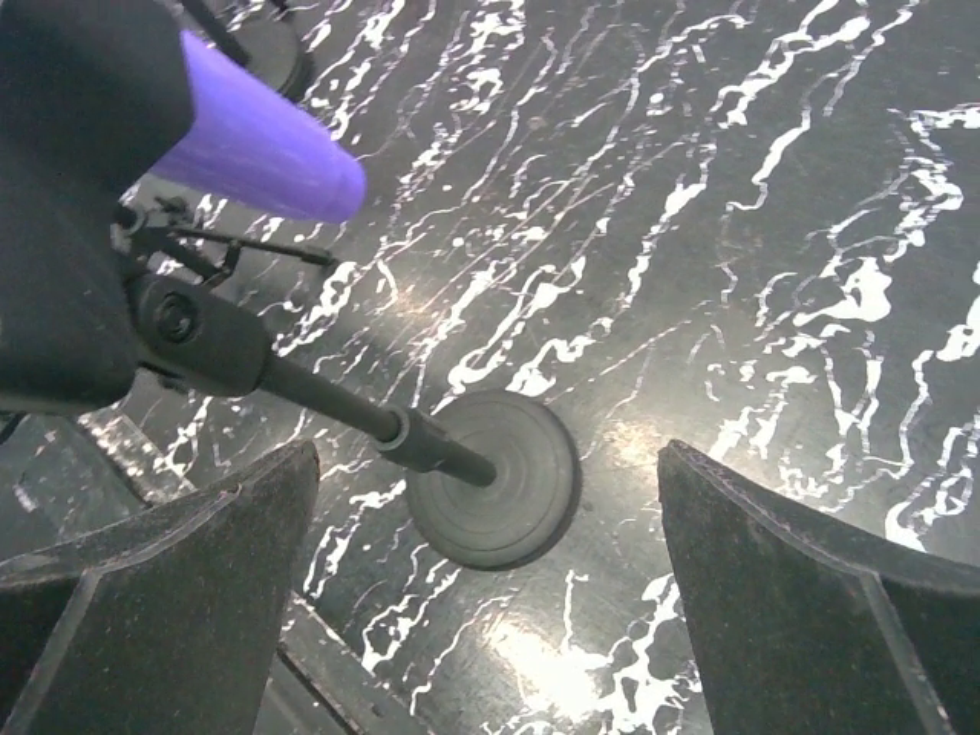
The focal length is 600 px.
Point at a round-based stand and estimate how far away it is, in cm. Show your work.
Location: (498, 527)
Endpoints: (460, 564), (534, 401)
Span in the image = √((534 - 460)² + (564 - 401)²) = 179 px
Physical span ≈ 10.7 cm
Distance from the camera = focal length · physical span / span in the image = 600 · 10.7 / 179 = 35.9 cm
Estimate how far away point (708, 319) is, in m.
0.36
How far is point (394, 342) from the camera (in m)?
0.42
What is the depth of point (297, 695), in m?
0.37
